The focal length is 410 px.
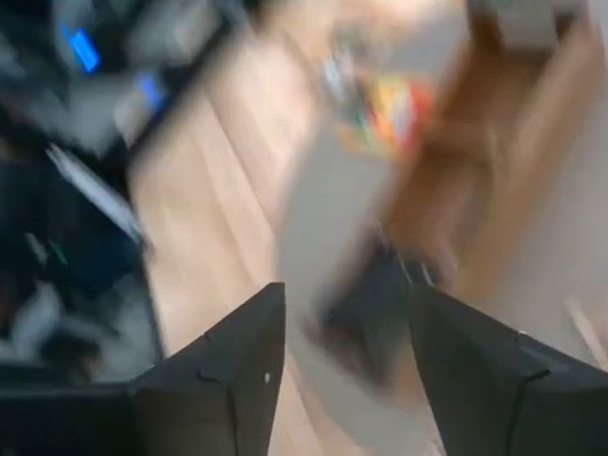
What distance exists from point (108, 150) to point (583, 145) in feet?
2.160

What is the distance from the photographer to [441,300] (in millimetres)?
91

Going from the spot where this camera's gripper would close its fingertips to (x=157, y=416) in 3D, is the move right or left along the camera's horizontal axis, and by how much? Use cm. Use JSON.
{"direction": "left", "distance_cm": 2.5}

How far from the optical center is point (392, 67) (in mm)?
376

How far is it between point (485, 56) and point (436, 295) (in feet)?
0.893

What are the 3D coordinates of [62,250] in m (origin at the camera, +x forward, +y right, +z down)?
(0.755, -0.441, 0.041)

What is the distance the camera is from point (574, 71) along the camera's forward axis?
242mm

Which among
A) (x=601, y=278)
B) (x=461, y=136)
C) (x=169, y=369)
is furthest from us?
(x=461, y=136)

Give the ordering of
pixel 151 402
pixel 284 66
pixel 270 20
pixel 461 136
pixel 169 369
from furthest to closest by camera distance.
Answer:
1. pixel 270 20
2. pixel 284 66
3. pixel 461 136
4. pixel 169 369
5. pixel 151 402

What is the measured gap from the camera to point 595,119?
25.1cm

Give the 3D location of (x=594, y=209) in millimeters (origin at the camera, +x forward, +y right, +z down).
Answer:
(236, 171, -11)

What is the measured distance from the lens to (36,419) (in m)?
0.035

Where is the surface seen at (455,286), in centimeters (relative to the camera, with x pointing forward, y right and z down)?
(23.3, 8.6, 3.4)

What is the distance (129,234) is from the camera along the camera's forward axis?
0.606m

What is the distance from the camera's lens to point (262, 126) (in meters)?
0.481

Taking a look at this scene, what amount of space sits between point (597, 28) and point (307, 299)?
288mm

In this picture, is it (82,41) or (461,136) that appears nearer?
(461,136)

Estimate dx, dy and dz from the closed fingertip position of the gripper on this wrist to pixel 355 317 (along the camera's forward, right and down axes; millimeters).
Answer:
(145, 19, 36)

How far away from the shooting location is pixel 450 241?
27.9 cm

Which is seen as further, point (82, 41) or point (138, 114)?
point (82, 41)

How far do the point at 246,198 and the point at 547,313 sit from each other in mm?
315

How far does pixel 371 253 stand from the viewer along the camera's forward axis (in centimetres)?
26.6

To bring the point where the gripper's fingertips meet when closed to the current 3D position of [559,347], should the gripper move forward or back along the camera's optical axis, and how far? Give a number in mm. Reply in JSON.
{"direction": "forward", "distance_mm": 118}

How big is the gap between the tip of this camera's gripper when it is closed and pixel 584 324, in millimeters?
185

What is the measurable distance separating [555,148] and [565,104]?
2.7cm

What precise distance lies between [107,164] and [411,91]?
1.646 ft

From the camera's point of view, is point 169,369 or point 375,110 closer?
point 169,369
